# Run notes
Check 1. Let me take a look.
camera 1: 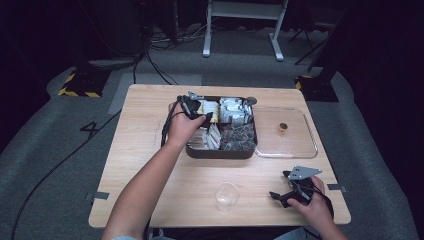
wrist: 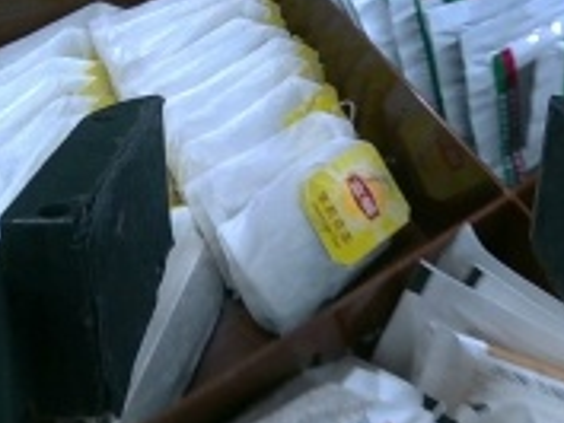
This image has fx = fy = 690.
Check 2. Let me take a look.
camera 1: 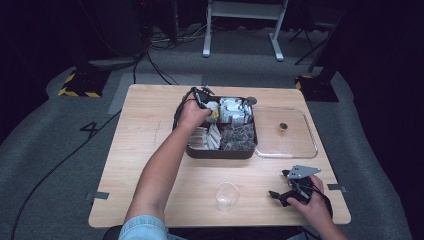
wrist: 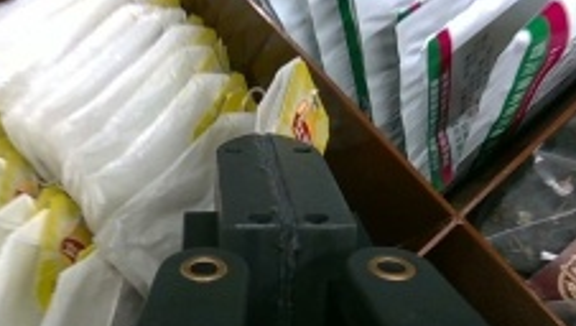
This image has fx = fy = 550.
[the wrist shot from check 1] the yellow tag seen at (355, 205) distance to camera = 19.8 cm
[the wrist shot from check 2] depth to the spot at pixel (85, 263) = 12.6 cm
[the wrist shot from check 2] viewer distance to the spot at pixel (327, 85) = 13.2 cm
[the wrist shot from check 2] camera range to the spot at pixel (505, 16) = 15.1 cm
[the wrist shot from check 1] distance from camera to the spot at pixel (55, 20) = 20.7 cm
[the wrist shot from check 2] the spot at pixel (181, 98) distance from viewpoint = 14.2 cm
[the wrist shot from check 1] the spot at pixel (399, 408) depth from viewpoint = 15.4 cm
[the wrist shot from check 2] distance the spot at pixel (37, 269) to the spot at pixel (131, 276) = 2.3 cm
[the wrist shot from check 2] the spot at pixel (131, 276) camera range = 13.3 cm
